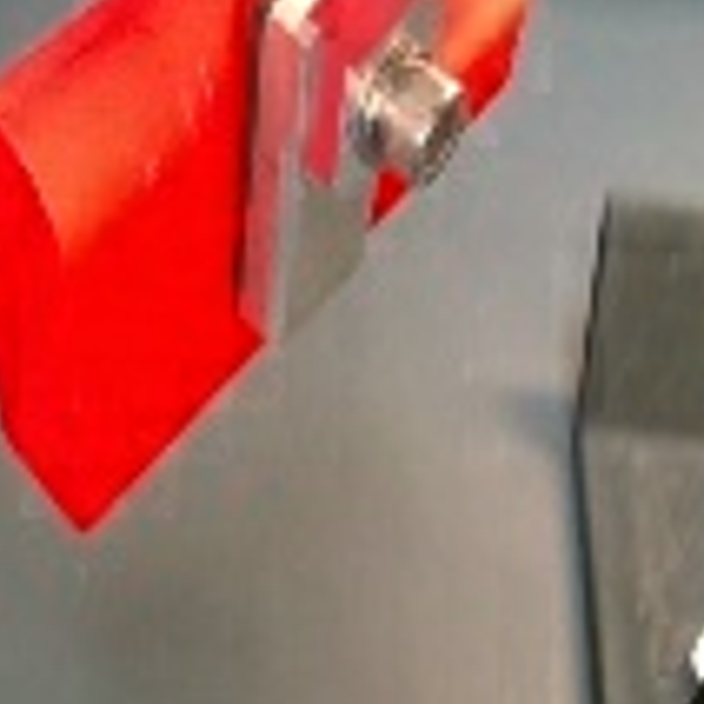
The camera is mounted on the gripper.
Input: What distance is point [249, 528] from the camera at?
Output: About 23.9 centimeters
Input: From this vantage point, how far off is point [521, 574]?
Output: About 24.3 centimeters
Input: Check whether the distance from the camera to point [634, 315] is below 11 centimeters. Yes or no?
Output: No
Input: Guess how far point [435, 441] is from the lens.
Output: About 25.8 centimeters
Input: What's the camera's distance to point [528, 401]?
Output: About 26.8 centimeters
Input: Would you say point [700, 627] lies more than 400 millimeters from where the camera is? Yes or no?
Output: No
